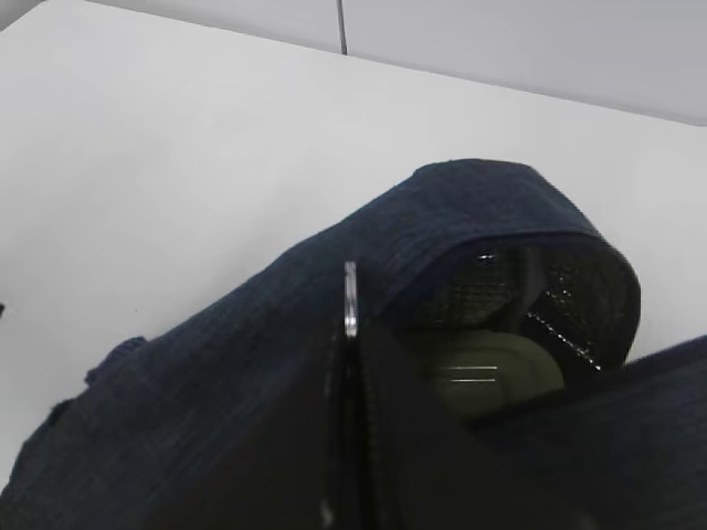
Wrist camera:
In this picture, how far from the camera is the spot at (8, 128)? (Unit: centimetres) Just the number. 56.1
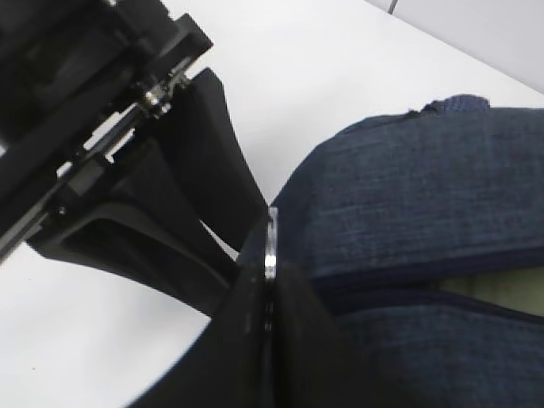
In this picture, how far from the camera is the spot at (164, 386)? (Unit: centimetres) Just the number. 7.1
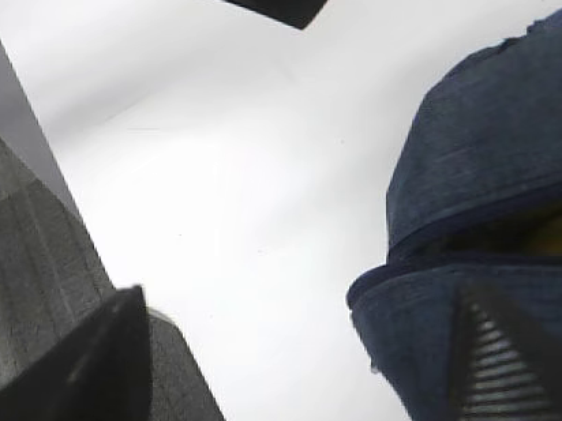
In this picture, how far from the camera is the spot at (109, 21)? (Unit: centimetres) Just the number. 64.2
